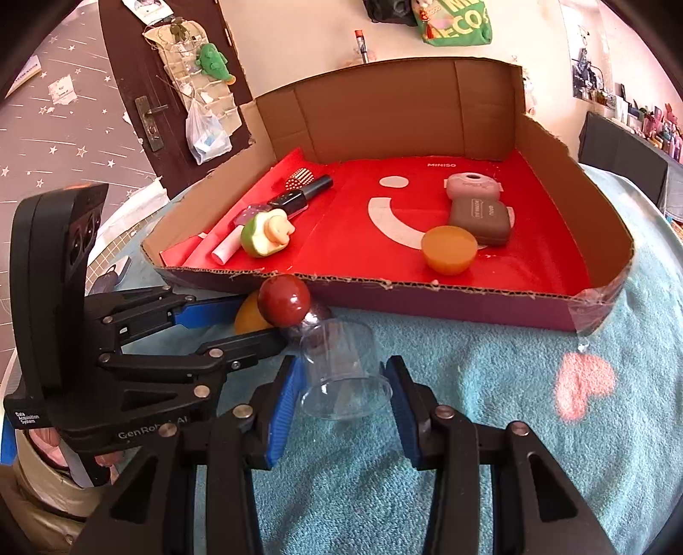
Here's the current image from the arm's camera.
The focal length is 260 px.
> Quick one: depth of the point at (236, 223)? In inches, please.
9.6
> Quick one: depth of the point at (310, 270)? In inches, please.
7.6
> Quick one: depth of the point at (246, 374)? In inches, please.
5.9
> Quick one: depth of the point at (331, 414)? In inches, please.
4.6
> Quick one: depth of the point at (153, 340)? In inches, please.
7.5
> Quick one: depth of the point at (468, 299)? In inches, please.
4.2
